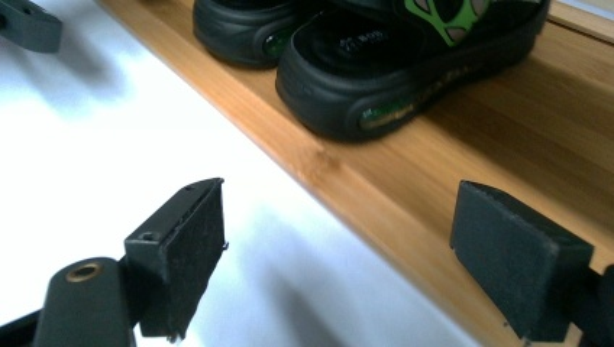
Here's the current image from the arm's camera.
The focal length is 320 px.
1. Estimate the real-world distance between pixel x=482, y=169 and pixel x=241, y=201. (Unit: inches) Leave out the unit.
4.5
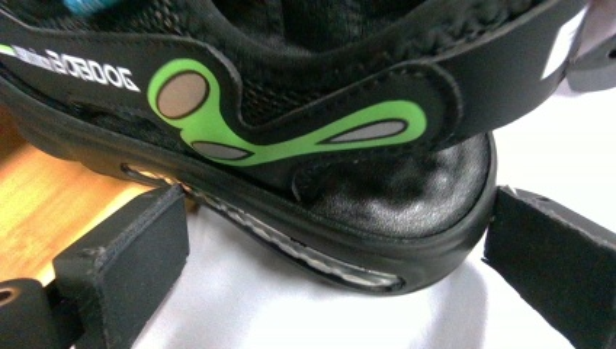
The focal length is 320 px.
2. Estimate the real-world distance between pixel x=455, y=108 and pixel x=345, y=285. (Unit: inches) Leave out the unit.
2.4
